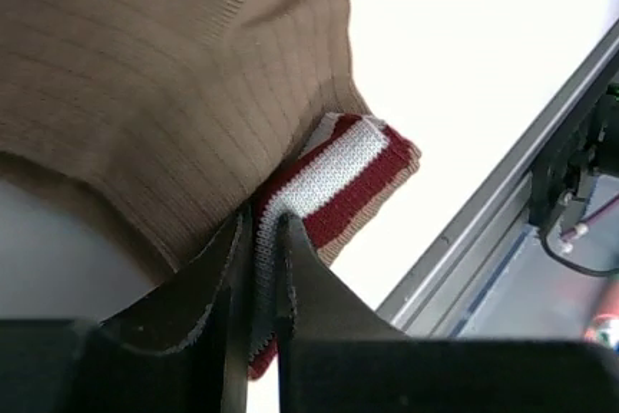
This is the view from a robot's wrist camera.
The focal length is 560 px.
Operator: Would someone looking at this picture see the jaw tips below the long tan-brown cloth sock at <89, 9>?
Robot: Yes.
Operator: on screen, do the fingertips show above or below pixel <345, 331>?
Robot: The fingertips appear above pixel <345, 331> in the 2D image.
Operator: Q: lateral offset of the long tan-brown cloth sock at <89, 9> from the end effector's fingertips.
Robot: Estimate: 3.1 centimetres to the left.
